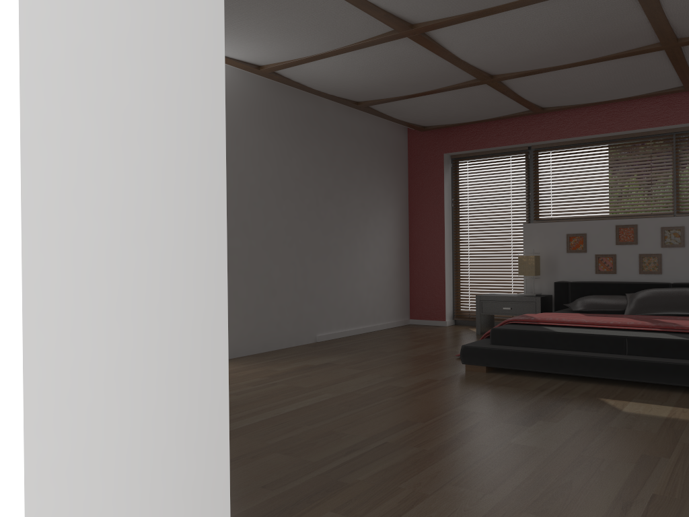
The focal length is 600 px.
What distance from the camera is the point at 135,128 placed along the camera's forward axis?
509mm

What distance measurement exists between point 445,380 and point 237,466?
2006 millimetres

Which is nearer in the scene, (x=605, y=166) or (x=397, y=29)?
(x=397, y=29)

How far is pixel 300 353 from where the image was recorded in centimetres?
528

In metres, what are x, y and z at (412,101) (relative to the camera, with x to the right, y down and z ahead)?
(0.67, -1.53, 5.82)

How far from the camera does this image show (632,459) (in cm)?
244

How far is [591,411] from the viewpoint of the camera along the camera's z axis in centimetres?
320

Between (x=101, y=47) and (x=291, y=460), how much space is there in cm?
224

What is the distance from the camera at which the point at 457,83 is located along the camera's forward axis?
531 centimetres

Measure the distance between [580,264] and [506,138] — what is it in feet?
5.44

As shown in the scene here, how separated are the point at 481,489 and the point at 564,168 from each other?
5254mm

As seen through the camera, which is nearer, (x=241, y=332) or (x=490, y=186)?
(x=241, y=332)

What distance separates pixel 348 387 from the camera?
12.7 feet

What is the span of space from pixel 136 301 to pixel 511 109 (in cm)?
620

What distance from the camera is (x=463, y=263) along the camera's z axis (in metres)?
7.31

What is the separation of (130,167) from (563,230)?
250 inches

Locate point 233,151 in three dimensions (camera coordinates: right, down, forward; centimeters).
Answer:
(-95, -92, 511)

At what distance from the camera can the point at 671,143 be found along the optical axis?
599 centimetres

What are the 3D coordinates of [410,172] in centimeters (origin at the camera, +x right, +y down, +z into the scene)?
(83, -108, 754)

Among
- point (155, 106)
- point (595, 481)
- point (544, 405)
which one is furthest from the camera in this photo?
point (544, 405)

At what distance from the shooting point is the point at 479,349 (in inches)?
170

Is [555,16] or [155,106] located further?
[555,16]

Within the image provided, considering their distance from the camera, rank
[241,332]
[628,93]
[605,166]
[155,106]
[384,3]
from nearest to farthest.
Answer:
[155,106], [384,3], [241,332], [628,93], [605,166]
